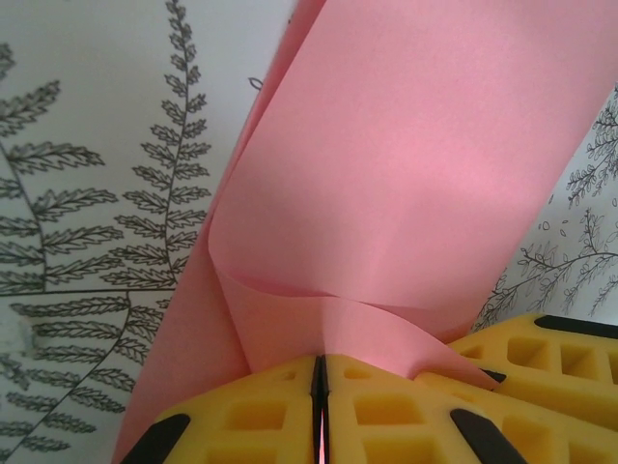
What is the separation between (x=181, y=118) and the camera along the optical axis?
0.203 feet

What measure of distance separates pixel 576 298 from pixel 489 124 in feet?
0.361

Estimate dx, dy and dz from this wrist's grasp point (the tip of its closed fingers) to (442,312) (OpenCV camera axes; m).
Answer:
(0.038, -0.010, 0.021)

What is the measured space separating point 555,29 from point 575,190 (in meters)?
0.060

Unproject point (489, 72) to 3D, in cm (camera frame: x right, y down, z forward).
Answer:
(4.5, -4.1, 9.4)

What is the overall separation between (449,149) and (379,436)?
2.71 inches

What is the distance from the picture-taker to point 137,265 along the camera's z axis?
65 millimetres

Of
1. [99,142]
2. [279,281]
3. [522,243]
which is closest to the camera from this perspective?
[99,142]

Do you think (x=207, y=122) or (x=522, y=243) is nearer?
(x=207, y=122)

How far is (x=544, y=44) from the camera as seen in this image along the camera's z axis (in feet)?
0.333

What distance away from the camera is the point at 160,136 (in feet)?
0.200

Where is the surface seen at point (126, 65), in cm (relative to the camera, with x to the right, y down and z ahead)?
(-2.8, -2.5, 5.6)

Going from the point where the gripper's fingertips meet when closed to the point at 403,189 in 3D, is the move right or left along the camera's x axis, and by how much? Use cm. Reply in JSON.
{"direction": "right", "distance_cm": 2.0}

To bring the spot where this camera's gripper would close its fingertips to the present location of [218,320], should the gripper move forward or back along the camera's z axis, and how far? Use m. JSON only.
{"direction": "back", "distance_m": 0.018}

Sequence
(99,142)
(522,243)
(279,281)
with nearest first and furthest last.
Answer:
1. (99,142)
2. (279,281)
3. (522,243)

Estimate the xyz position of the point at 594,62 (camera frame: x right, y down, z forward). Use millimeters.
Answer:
(88, -53, 116)

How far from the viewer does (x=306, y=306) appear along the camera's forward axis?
86mm

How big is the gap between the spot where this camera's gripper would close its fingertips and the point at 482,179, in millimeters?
68

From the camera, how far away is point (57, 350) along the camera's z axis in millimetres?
62

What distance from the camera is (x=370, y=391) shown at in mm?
71

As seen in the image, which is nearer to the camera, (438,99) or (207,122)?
(207,122)

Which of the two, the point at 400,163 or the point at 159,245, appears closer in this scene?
the point at 159,245

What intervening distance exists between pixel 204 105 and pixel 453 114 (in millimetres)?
61

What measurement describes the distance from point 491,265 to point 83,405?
0.377 feet

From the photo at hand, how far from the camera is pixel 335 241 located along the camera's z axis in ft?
0.280

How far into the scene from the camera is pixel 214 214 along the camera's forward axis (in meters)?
0.069

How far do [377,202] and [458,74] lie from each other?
1.43 inches
